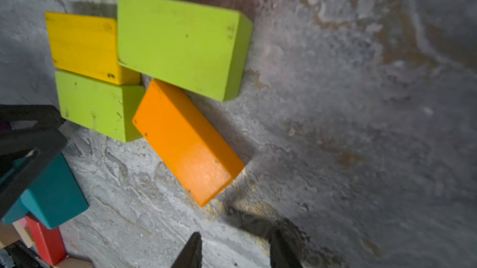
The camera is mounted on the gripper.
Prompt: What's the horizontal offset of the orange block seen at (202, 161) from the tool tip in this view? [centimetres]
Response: left by 1.6

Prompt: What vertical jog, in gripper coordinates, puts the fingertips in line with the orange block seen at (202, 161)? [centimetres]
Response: up by 4.2

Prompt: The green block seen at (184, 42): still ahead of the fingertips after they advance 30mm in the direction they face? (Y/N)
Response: N.

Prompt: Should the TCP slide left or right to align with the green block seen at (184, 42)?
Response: left

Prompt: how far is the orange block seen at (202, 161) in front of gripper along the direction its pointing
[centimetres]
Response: 0.8

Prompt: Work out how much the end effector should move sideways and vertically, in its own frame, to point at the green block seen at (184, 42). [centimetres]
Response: left by 2.2, up by 8.8

